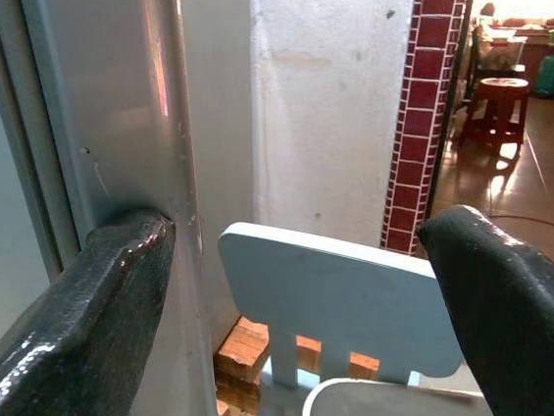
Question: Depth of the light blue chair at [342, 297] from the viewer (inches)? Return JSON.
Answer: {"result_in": 20.7}

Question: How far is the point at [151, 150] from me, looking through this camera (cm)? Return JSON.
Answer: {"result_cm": 9.3}

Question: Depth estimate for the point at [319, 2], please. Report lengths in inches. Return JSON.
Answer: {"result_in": 29.1}

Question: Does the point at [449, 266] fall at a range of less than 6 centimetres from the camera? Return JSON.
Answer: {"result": false}

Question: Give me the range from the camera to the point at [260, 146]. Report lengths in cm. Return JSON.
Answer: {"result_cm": 91.7}

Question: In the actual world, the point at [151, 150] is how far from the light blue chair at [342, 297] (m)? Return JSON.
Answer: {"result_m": 0.469}

